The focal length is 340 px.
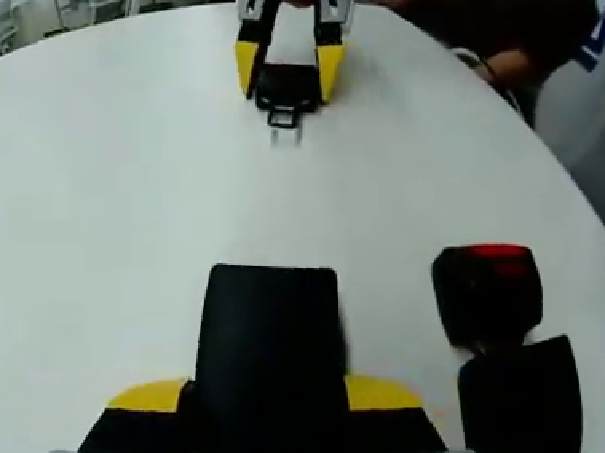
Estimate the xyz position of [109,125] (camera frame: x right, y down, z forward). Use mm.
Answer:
(-157, -84, 235)

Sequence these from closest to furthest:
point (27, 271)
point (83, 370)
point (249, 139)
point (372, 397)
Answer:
1. point (372, 397)
2. point (83, 370)
3. point (27, 271)
4. point (249, 139)

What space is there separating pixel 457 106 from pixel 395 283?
0.718 feet

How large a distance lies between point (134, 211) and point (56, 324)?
3.13 inches

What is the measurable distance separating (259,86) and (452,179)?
0.160 m

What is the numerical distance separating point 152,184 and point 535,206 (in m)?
0.264

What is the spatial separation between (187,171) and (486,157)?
0.728 feet

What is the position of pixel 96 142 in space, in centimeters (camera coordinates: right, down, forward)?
(-15.7, -6.5, 21.9)

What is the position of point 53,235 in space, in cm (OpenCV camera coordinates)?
(-14.6, 0.7, 16.0)

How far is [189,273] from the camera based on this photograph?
0.507 ft

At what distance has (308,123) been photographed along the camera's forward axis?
24.3 centimetres

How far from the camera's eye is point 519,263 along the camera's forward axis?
13.3 centimetres

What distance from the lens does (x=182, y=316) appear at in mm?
139

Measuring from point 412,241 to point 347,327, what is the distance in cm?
6.3

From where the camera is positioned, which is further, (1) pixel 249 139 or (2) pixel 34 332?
(1) pixel 249 139

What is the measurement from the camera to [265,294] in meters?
0.118

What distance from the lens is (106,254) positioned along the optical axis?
0.156m

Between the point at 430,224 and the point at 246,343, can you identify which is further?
the point at 430,224

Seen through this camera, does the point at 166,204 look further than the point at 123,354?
Yes

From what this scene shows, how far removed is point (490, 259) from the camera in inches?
5.32

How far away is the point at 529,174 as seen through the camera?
0.746 feet

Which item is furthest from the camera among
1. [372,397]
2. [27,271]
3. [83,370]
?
[27,271]

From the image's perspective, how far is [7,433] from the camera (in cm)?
8.5
